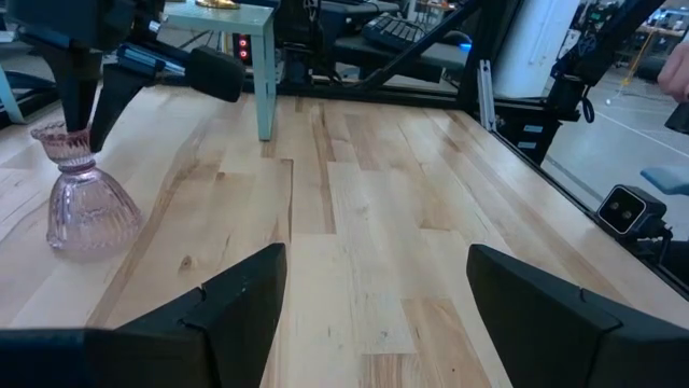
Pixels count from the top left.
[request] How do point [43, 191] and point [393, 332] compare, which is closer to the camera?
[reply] Looks like point [393, 332].
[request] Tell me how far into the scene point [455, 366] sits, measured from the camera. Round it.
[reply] Looks like 23 cm.
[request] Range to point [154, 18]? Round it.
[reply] About 24 cm from the camera.
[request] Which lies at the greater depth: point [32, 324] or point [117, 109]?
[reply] Point [117, 109] is farther.
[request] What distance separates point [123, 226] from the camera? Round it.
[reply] It's 28 cm away.
